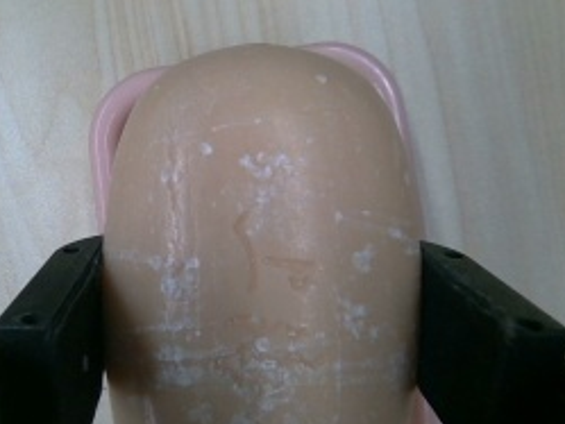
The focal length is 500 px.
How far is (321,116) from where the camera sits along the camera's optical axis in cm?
7.3

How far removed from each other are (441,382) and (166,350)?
0.142ft

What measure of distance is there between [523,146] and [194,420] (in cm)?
14.9

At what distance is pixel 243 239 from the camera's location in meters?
0.069

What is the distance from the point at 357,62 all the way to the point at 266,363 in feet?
0.303

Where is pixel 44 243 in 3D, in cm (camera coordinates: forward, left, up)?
(15.5, 8.0, -1.0)

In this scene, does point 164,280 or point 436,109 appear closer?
point 164,280

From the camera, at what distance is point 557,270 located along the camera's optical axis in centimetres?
17.4

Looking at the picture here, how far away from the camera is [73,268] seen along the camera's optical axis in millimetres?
75

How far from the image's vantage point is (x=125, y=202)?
74 millimetres

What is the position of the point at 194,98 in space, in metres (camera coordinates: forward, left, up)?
(0.073, 0.013, 0.017)

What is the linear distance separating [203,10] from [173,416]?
0.138m

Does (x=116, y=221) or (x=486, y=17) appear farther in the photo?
(x=486, y=17)

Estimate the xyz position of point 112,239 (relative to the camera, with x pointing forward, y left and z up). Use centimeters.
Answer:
(7.5, 2.7, -0.4)

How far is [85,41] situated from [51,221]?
62mm

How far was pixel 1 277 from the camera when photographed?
15.3 cm

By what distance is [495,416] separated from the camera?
6.9 cm

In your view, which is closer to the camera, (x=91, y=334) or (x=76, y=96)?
(x=91, y=334)

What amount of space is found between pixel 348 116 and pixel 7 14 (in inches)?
5.62

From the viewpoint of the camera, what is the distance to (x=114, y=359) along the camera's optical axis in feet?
0.247

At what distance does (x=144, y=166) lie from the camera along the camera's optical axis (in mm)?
72
